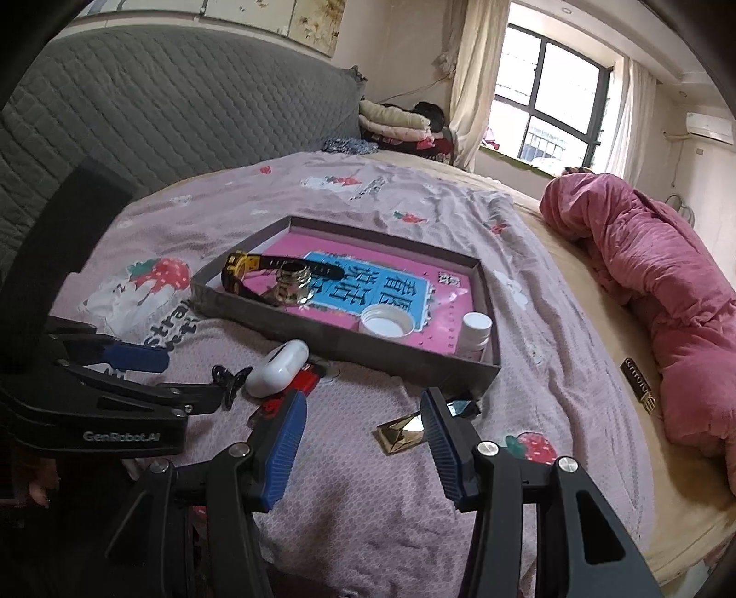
* **pixel (267, 514) depth:** 0.141 m.
* **pixel (535, 128) range from camera:** 2.387 m.
* **camera range to pixel (230, 517):** 0.049 m.
* **extra camera distance pixel (478, 420) compared to pixel (532, 488):** 0.151 m.
